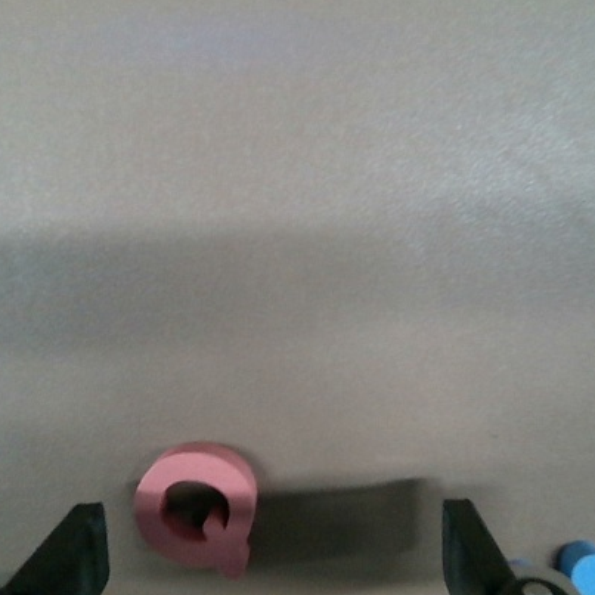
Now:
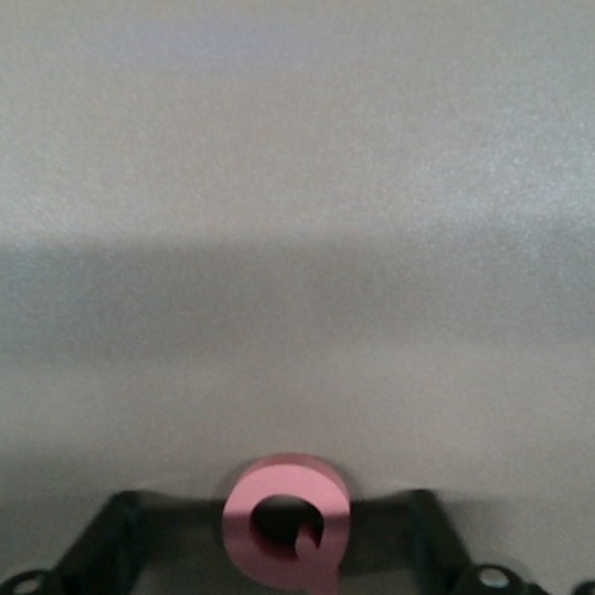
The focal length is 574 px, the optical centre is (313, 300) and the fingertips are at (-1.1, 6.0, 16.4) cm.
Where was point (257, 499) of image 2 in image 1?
[166, 484]
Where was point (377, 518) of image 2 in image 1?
[285, 500]
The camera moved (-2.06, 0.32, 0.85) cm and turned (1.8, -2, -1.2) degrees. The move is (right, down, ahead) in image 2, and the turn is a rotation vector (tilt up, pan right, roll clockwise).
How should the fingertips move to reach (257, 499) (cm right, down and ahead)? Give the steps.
Match in image 1: (166, 484)
Lens distortion: small
With the camera's turn undone = (166, 484) rotated by (-1.8, 2, 1.2) degrees = (182, 500)
Shift in x = 182 - 257 = -75 px
Pixels from centre = 182 - 313 = -131 px
Depth = (focal length * move right - pixels from centre * move ahead) / shift = (574 * (-2.06) - (-131) * 0.85) / (-75) = (-1182.44 - (-111.35)) / (-75) = -1071.09 / (-75) = 14.3 cm
Right of the camera = (x - centre x) * depth / focal length = (257 - 313) * 14.3 / 574 = -1.4 cm
Down from the camera = (y - centre y) * depth / focal length = (499 - 300) * 14.3 / 574 = 5.0 cm
From the fingertips = (right, down, depth) - fingertips = (-1.4, 5.0, 14.3) - (-1.1, 6.0, 16.4) = (-0.3, -1.0, -2.1) cm
Between the fingers? maybe
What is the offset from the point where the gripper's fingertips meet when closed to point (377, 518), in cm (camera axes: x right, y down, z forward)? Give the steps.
Match in image 1: (285, 500)
Lens distortion: small
With the camera's turn undone = (285, 500) rotated by (-1.8, 2, 1.2) degrees = (300, 520)
Shift in x = 300 - 377 = -77 px
Pixels from centre = 300 - 313 = -13 px
Depth = (focal length * move right - pixels from centre * move ahead) / shift = (574 * (-2.06) - (-13) * 0.85) / (-77) = (-1182.44 - (-11.05)) / (-77) = -1171.39 / (-77) = 15.2 cm
Right of the camera = (x - centre x) * depth / focal length = (377 - 313) * 15.2 / 574 = 1.7 cm
Down from the camera = (y - centre y) * depth / focal length = (518 - 300) * 15.2 / 574 = 5.8 cm
From the fingertips = (right, down, depth) - fingertips = (1.7, 5.8, 15.2) - (-1.1, 6.0, 16.4) = (2.8, -0.2, -1.2) cm
Between the fingers? maybe
